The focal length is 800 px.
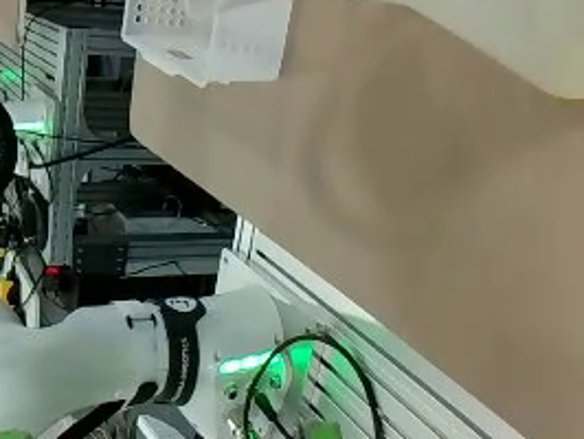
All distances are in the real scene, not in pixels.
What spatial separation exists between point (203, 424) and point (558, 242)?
591 millimetres

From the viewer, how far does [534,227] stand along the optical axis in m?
0.45

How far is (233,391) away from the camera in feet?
2.92

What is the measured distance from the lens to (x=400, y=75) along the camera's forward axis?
0.55 m

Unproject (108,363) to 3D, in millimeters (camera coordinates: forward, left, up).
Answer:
(815, 192, -153)

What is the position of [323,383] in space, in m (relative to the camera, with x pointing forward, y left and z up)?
(0.874, -0.038, -0.181)

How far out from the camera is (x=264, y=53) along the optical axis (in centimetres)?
66.5

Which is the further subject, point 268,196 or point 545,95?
point 268,196

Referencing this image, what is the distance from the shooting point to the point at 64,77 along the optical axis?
1.78 meters

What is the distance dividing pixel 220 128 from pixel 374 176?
0.24 metres

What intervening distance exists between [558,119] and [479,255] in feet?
0.33

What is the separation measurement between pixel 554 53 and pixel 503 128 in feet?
0.37

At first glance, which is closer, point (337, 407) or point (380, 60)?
point (380, 60)

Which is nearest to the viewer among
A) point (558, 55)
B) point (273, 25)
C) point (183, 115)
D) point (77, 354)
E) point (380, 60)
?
point (558, 55)

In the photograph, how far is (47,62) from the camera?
1.89 meters

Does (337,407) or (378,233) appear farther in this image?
(337,407)

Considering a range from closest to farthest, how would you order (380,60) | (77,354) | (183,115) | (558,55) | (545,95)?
(558,55) → (545,95) → (380,60) → (77,354) → (183,115)

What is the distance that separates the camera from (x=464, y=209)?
1.639ft

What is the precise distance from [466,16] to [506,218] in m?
0.17

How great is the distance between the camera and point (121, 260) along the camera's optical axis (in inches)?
84.81

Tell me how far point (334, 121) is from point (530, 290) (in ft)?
0.75

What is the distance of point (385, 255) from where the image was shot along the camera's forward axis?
0.57m

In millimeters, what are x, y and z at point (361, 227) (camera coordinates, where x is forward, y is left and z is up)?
(591, -52, -5)
